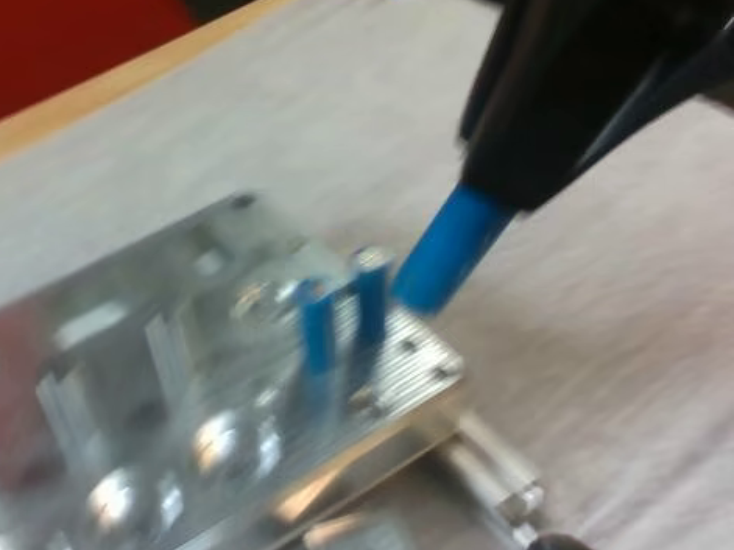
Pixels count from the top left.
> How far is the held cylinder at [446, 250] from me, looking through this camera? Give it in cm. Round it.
25 cm.
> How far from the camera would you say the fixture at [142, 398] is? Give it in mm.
441 mm.
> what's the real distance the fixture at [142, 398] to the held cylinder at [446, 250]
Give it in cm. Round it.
22 cm.
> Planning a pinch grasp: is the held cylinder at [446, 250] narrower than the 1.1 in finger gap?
Yes.
